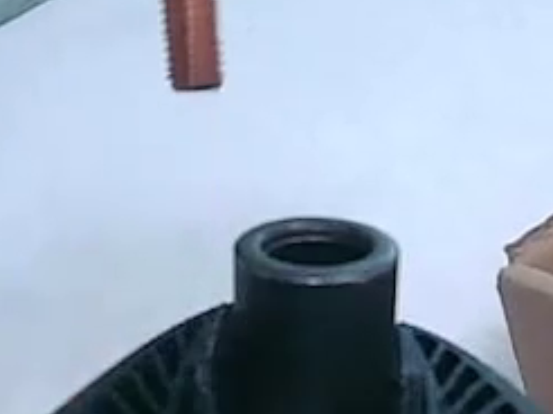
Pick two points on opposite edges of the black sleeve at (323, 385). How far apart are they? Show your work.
Real size ~ 2.0 cm
Opposite edges: (223, 385), (399, 385)
Size in the image = 399 - 223 = 176 px
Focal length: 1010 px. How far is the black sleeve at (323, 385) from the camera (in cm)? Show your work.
Distance from the camera = focal length * real size / size in the image = 1010 * 2.0 / 176 = 11.5 cm
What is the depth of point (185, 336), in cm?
11.9
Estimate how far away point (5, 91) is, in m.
0.492
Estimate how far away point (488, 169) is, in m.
0.309
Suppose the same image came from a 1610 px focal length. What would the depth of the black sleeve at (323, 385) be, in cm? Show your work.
Distance from the camera = focal length * real size / size in the image = 1610 * 2.0 / 176 = 18.3 cm
